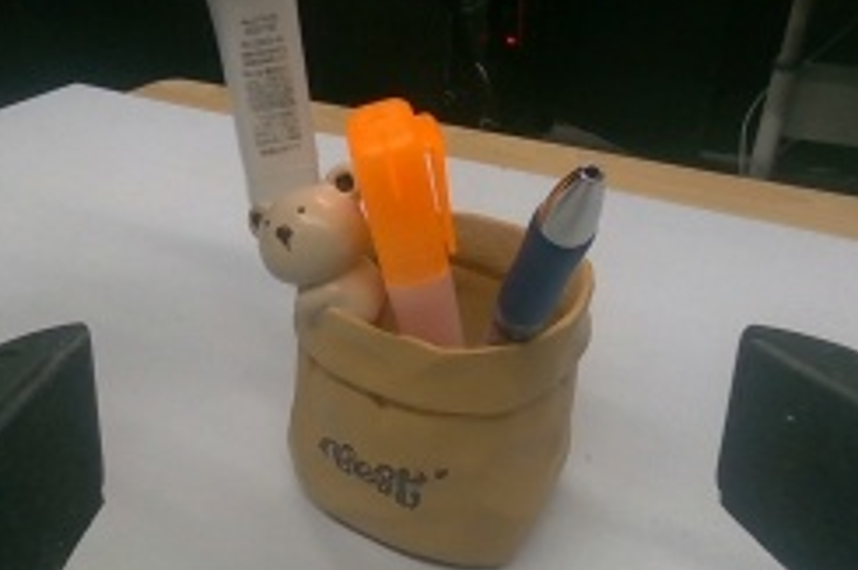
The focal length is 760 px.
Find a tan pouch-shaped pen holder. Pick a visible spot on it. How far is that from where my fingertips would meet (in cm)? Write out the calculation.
Where the fingertips would meet: at (387, 359), depth ~ 11.2 cm
Tan pouch-shaped pen holder: at (432, 428), depth ~ 18.6 cm
Forward = object depth - fingertip depth = 18.6 - 11.2 = 7.4 cm
Right of the fingertips ~ 1.7 cm
Down from the fingertips ~ 2.1 cm
Distance = sqrt(forward**2 + right**2 + down**2) = sqrt(7.4**2 + 1.7**2 + 2.1**2) = 7.9 cm
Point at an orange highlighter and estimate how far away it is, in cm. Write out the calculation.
Pixel: (393, 141)
Edge pixels: (372, 228), (449, 219)
Size in the image = sqrt((449 - 372)**2 + (228 - 219)**2) = 78 px
Real size ~ 1.8 cm
Depth = focal length * real size / size in the image = 760 * 1.8 / 78 = 17.5 cm
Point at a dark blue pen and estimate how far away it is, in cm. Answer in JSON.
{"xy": [565, 218], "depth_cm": 11.0}
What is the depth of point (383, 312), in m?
0.196
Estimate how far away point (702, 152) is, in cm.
168.9
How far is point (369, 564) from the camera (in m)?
0.217
